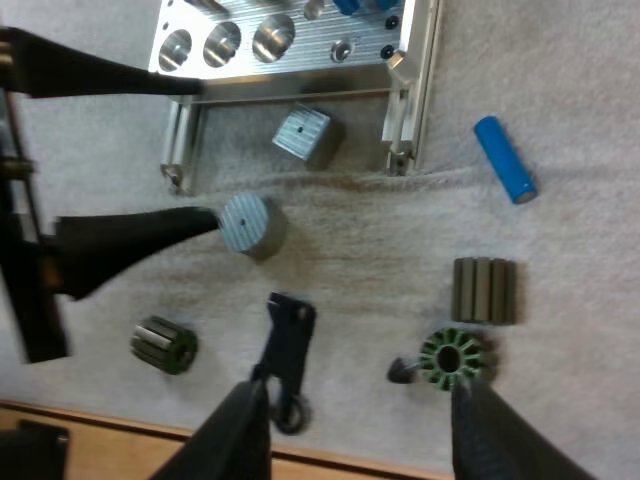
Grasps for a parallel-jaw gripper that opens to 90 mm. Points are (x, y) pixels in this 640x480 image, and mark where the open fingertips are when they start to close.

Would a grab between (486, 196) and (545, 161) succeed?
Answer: Yes

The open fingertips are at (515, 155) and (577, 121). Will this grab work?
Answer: No

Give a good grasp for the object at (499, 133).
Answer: [[479, 177], [532, 146]]

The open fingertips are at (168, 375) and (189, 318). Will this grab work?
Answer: Yes

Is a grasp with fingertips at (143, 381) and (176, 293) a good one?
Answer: Yes

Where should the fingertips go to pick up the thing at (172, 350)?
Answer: [[159, 381], [188, 308]]

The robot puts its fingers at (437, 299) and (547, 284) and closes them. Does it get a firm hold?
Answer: Yes

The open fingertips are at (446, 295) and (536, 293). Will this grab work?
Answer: Yes

